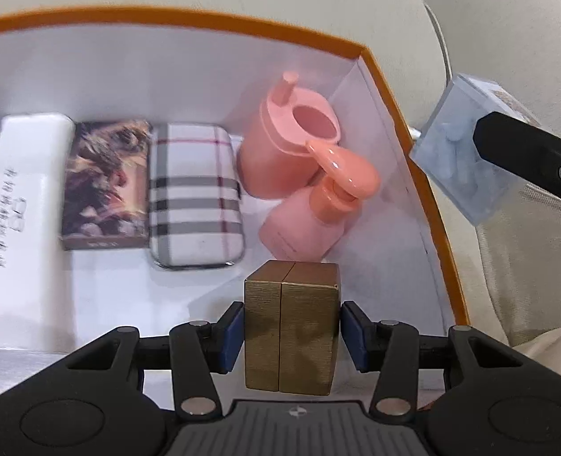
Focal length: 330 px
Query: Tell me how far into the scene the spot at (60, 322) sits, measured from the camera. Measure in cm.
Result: about 16.1 cm
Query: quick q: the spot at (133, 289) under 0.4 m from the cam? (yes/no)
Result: yes
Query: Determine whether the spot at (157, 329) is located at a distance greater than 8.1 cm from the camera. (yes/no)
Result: yes
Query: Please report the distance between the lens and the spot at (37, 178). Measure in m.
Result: about 0.163 m
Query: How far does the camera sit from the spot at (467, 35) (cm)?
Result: about 32.4 cm
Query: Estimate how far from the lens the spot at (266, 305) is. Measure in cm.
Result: about 12.2 cm
